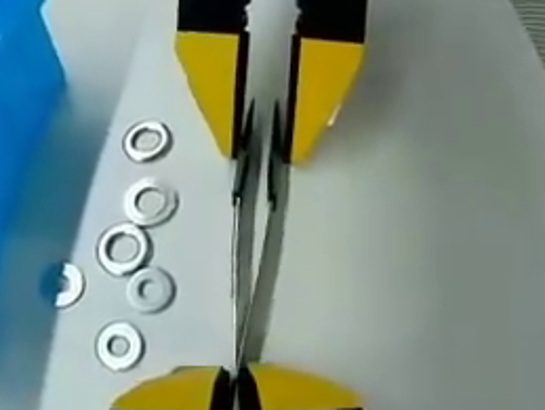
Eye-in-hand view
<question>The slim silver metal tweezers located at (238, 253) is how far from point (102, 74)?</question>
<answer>Approximately 10.8 centimetres.</answer>
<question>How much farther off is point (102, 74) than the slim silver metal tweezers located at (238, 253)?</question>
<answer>3.9 centimetres farther.</answer>
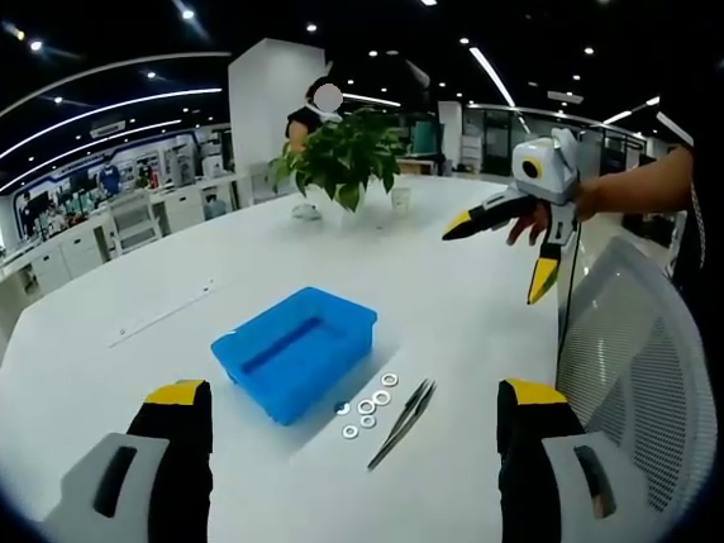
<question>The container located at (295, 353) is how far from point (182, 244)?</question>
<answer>Approximately 66.8 centimetres.</answer>
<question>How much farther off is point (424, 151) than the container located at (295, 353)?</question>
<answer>141.8 centimetres farther.</answer>
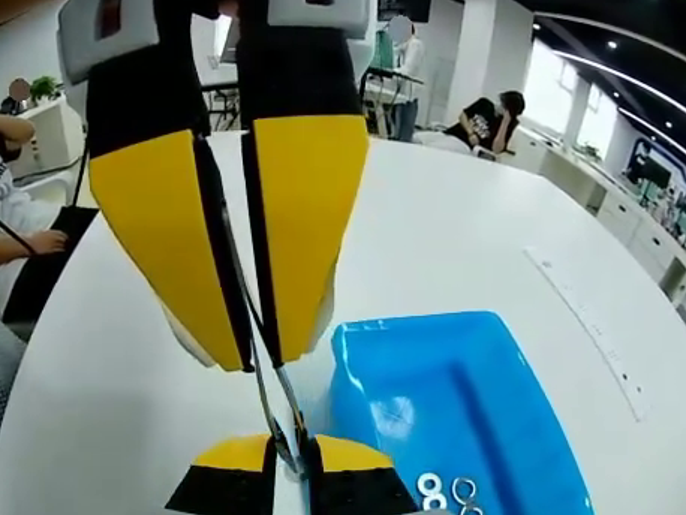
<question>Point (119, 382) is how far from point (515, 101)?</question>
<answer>Approximately 251.2 centimetres.</answer>
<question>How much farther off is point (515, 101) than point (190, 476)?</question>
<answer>177.1 centimetres farther.</answer>
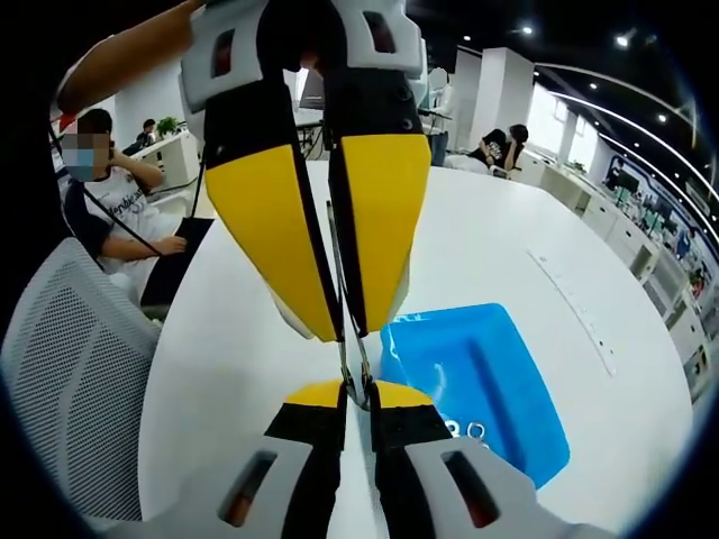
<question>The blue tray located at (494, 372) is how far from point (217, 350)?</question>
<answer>Approximately 26.9 centimetres.</answer>
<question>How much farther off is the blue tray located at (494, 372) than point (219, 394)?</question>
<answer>2.8 centimetres farther.</answer>
